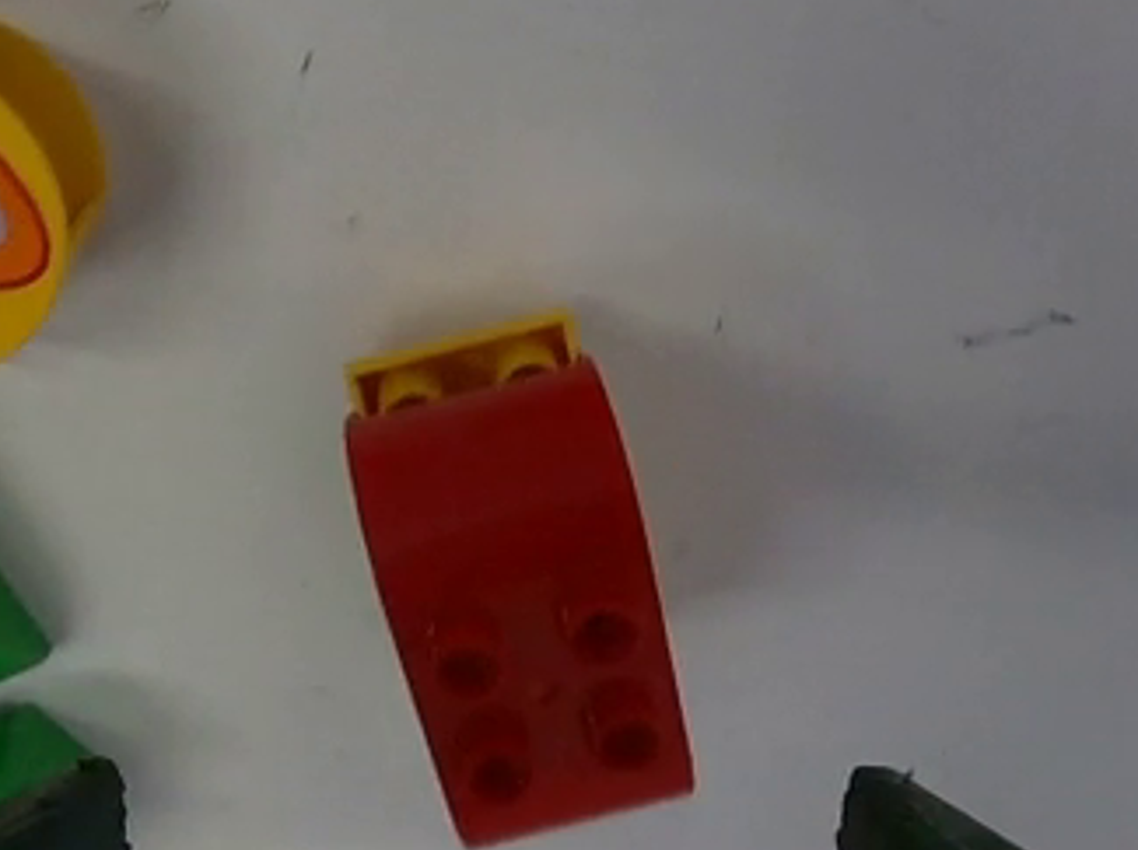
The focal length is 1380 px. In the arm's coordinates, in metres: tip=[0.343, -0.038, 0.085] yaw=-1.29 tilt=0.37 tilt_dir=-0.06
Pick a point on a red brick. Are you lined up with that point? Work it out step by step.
Red brick: pixel (523, 624)
Going straight down, the gripper lands at: (462, 701)
Offset right in the image ≈ 0.007 m
Offset up in the image ≈ 0.009 m
Image right, in the arm's axes = (cos(yaw), sin(yaw)) = (cos(-1.29), sin(-1.29)) = (0.277, -0.961)
Image up, in the arm's axes = (-sin(yaw), cos(yaw)) = (0.961, 0.277)
Move = offset right · image right + offset up · image up = 0.007 · (0.277, -0.961) + 0.009 · (0.961, 0.277) = (0.011, -0.004) m
Goal = tip + move = (0.343, -0.038) + (0.011, -0.004) = (0.354, -0.042) m
Length of the move = √(0.011² + (-0.004)²) = 0.012 m
Lined up (within 0.02 m)? 0.012 < 0.02, so yes
